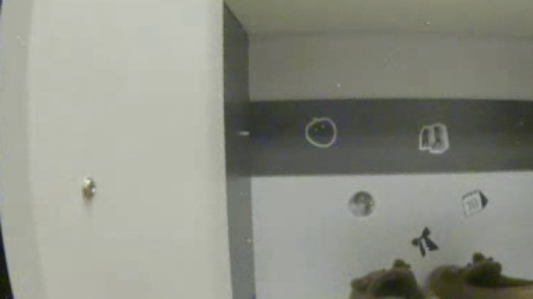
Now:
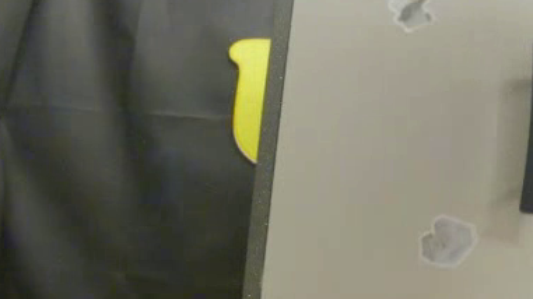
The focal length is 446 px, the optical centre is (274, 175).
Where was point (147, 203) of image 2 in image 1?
hidden
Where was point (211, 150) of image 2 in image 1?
hidden
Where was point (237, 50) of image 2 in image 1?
hidden
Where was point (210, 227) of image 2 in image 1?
hidden
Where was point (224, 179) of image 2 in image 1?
hidden
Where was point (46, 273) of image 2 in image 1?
out of view
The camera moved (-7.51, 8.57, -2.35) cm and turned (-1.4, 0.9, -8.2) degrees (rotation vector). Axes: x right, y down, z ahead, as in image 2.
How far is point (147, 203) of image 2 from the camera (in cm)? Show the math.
Same point in image 1: hidden, so can't triangulate
Depth ≈ 101.9 cm
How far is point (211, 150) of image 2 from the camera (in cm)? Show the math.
Same point in image 1: hidden, so can't triangulate
Depth ≈ 100.5 cm
